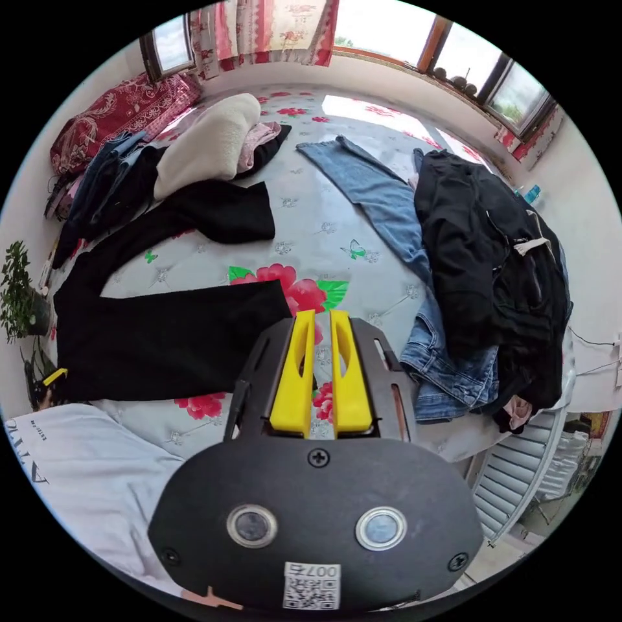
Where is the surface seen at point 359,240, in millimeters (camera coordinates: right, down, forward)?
(101, -168, 366)

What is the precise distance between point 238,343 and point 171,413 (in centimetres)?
20.9

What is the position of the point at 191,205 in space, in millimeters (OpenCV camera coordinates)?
(-287, -266, 326)

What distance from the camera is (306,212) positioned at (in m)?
0.374

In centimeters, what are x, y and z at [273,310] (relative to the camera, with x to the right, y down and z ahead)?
(-6.9, -1.4, 31.8)

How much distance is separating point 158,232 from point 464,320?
675mm

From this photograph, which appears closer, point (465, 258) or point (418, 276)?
point (465, 258)

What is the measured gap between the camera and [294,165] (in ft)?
1.346

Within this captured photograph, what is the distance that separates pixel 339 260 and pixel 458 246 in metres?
0.259

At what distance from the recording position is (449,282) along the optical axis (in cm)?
27.5

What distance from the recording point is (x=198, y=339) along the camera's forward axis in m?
0.303

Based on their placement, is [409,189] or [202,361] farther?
[409,189]

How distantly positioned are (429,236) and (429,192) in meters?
0.215

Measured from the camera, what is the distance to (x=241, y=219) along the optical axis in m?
0.339

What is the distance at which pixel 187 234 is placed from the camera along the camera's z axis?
350 mm

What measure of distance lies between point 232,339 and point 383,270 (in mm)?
325

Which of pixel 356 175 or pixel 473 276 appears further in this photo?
pixel 356 175

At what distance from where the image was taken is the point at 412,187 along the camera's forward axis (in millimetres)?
416

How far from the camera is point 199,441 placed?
26.3 centimetres

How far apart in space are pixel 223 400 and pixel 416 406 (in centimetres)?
34.6

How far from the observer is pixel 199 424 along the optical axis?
0.271m
